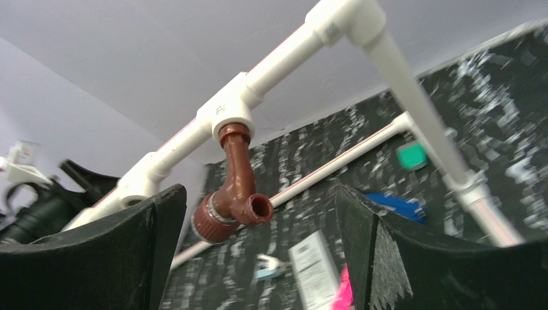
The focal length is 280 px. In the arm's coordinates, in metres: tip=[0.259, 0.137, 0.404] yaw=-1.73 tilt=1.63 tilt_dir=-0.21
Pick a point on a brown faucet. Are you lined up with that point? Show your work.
Brown faucet: at (232, 206)
Going straight down, the gripper lands: below the picture
Error right in the picture ≈ -0.047 m
Error up in the picture ≈ 0.023 m
Picture right, in the arm's axes = (cos(yaw), sin(yaw)) = (cos(-1.73), sin(-1.73)) = (-0.159, -0.987)
Picture up, in the arm's axes = (-sin(yaw), cos(yaw)) = (0.987, -0.159)
Move = error right × picture right + error up × picture up = -0.047 × (-0.159, -0.987) + 0.023 × (0.987, -0.159) = (0.030, 0.043) m
New position = tip + move = (0.259, 0.137) + (0.030, 0.043) = (0.289, 0.180) m
Distance to move = √(0.030² + 0.043²) = 0.052 m
Lined up (within 0.02 m)? 0.052 ≥ 0.02, so no
